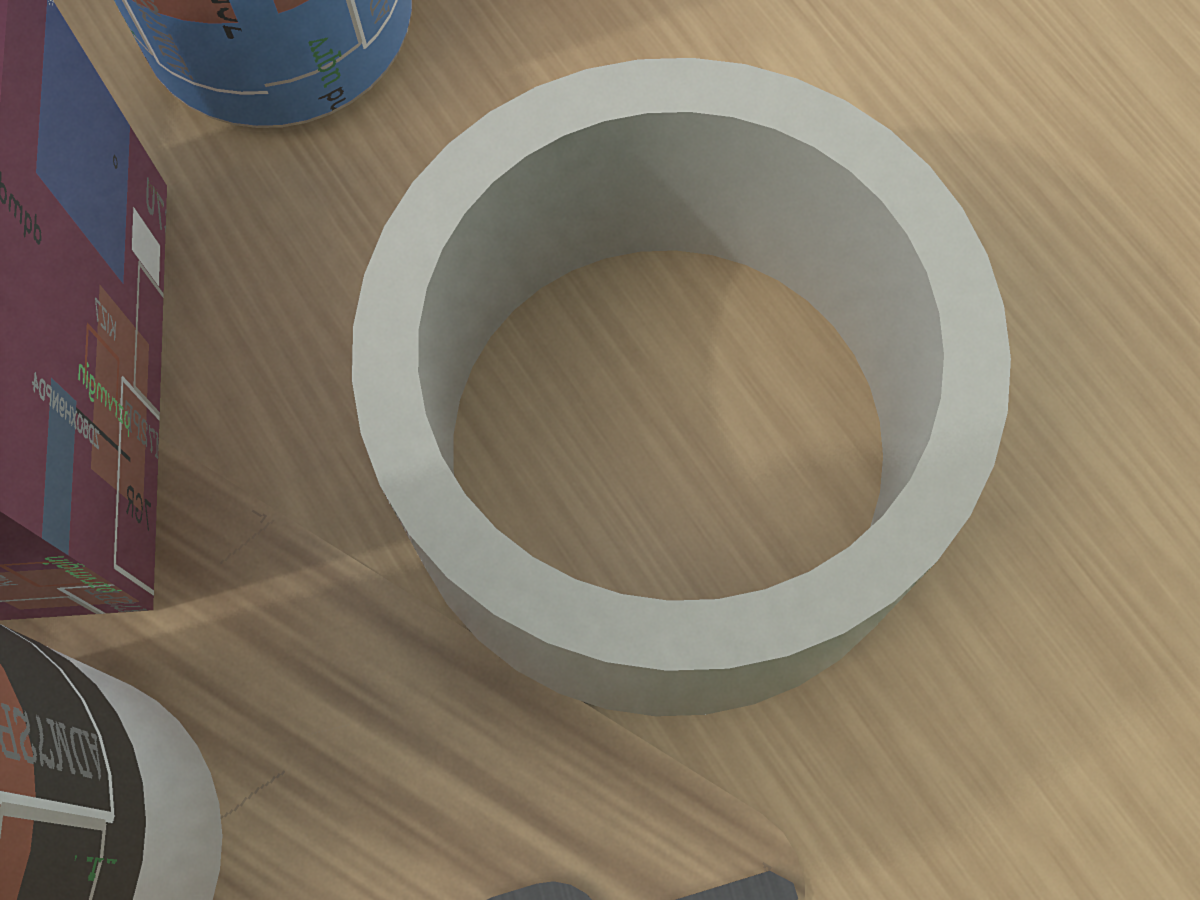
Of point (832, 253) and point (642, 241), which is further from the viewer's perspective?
point (642, 241)

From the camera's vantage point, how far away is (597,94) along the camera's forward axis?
21.7cm

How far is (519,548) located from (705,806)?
2.52 inches

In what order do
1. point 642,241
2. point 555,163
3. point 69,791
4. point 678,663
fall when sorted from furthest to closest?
point 642,241, point 555,163, point 678,663, point 69,791

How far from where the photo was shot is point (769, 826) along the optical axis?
23.0 cm

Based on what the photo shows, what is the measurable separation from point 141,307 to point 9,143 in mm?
56

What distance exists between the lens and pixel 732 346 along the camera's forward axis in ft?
0.842

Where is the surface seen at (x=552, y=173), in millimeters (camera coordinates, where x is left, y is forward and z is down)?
(8, 224, -44)

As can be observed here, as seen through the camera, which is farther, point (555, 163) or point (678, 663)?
point (555, 163)

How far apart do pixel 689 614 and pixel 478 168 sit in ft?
0.245

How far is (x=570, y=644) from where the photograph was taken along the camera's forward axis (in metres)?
0.191

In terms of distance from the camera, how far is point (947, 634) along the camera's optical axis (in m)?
0.240

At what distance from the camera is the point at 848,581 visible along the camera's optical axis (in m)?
0.194

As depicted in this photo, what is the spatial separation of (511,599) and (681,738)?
0.056 metres

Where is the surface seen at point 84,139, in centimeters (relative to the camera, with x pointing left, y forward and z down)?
(8.1, 22.2, -4.9)

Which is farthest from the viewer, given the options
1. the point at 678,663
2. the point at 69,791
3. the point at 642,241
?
the point at 642,241

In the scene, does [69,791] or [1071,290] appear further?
[1071,290]

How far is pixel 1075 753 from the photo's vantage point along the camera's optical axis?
9.21 inches

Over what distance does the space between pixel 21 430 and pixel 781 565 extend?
0.124 meters

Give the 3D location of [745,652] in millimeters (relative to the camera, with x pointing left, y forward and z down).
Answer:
(-20, 191, 27)

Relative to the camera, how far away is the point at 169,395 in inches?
10.02

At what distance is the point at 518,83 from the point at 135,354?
90 mm

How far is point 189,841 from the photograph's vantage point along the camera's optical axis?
0.697 ft
